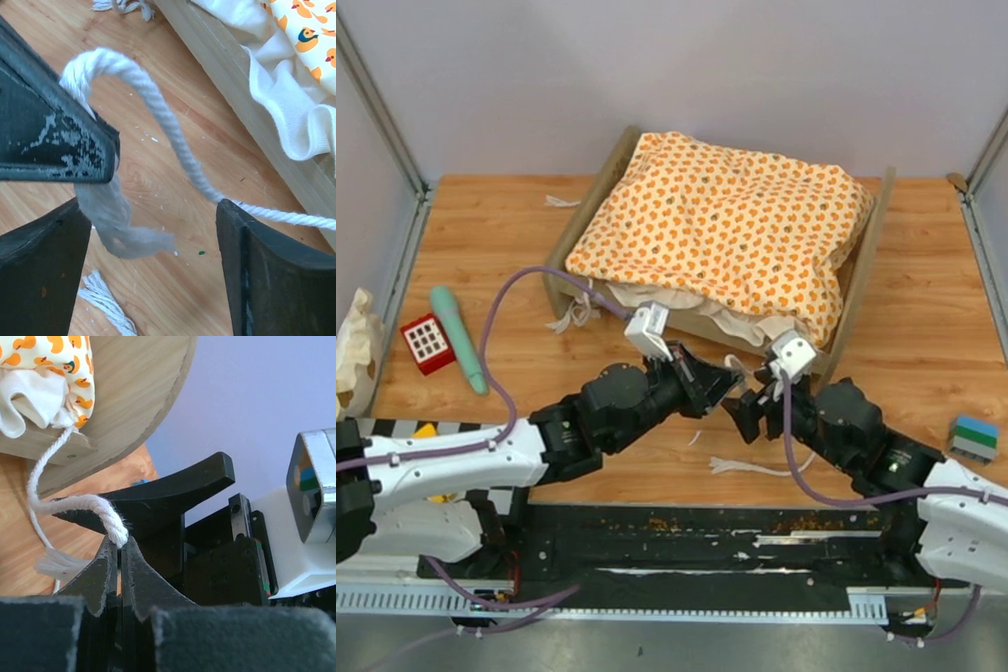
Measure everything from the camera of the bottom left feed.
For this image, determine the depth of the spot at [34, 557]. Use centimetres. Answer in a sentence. The spot at [34, 557] sits 34cm from the camera.
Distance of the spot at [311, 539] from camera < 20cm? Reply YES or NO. YES
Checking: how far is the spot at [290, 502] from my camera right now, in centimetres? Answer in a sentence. The estimated depth of the spot at [290, 502] from the camera is 17cm.
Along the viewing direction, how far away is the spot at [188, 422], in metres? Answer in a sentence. The spot at [188, 422] appears at a camera distance of 0.67m.
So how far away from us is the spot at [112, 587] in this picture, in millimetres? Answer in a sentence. The camera is separated from the spot at [112, 587] by 85mm.
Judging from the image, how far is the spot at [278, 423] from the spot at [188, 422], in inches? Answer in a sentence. The segment joining the spot at [278, 423] and the spot at [188, 422] has a length of 7in.
